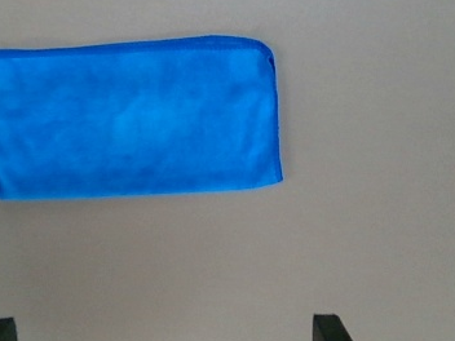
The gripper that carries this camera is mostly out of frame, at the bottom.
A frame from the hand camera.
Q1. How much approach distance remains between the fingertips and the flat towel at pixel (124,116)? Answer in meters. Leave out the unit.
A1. 0.333

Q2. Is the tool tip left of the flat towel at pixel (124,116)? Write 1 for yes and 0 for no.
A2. 0

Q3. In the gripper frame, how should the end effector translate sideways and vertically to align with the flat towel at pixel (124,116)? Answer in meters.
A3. left by 0.058, up by 0.047

